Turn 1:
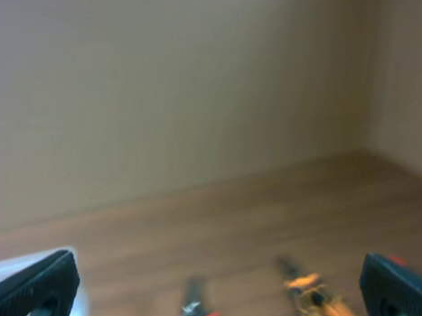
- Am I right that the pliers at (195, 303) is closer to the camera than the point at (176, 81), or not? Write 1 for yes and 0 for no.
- 1
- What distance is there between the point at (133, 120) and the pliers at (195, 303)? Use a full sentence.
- The straight-line distance between the point at (133, 120) and the pliers at (195, 303) is 37.6 centimeters.
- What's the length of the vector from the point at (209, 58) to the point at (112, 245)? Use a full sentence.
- Going straight from the point at (209, 58) to the point at (112, 245) covers 41.0 centimeters.
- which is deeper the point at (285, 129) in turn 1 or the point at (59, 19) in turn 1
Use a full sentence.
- Of the point at (285, 129) in turn 1 and the point at (59, 19) in turn 1, the more remote from the camera is the point at (285, 129) in turn 1.
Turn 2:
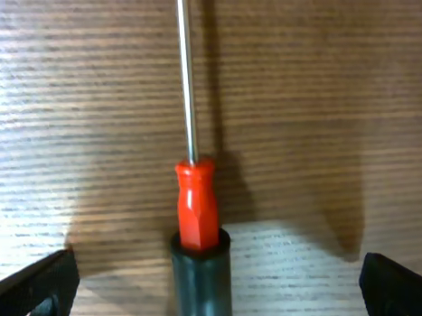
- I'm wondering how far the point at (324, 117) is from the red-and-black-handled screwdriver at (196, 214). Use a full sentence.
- The point at (324, 117) lies at a distance from the red-and-black-handled screwdriver at (196, 214) of about 4.6 centimeters.
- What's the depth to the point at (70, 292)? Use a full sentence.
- The distance from the camera to the point at (70, 292) is 9.3 centimeters.
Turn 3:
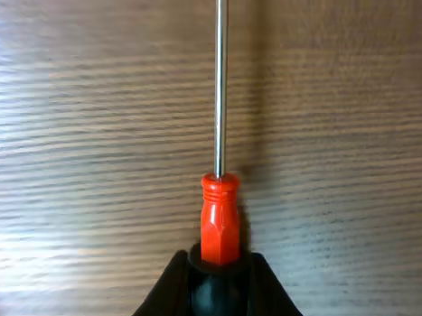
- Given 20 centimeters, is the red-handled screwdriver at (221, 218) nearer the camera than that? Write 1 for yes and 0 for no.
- 1
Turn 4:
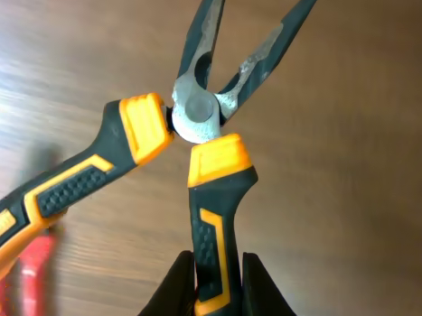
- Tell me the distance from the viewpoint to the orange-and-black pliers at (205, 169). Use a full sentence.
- The orange-and-black pliers at (205, 169) lie at roughly 8.7 centimeters from the camera.
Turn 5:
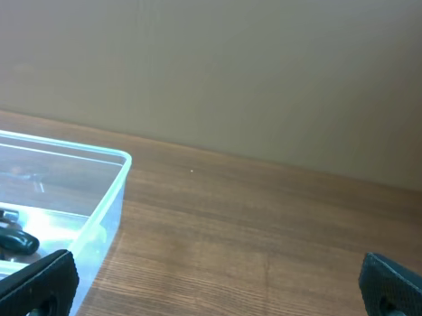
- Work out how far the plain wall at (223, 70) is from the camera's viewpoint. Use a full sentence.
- As far as I can tell, the plain wall at (223, 70) is 56.5 centimeters from the camera.
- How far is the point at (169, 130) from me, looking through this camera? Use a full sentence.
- The point at (169, 130) is at a depth of 62.8 centimeters.
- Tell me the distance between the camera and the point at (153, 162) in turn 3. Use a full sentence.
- The picture puts the point at (153, 162) in turn 3 at a depth of 9.2 centimeters.
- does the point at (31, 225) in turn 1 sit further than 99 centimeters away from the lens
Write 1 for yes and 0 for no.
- 0
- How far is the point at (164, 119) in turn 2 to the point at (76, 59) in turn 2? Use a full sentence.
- In the real scene, the point at (164, 119) in turn 2 and the point at (76, 59) in turn 2 are separated by 2.8 centimeters, point to point.
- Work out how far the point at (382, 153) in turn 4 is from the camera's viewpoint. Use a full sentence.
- The point at (382, 153) in turn 4 has a depth from the camera of 27.9 centimeters.
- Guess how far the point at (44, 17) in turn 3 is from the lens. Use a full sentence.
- The camera is separated from the point at (44, 17) in turn 3 by 7.9 centimeters.
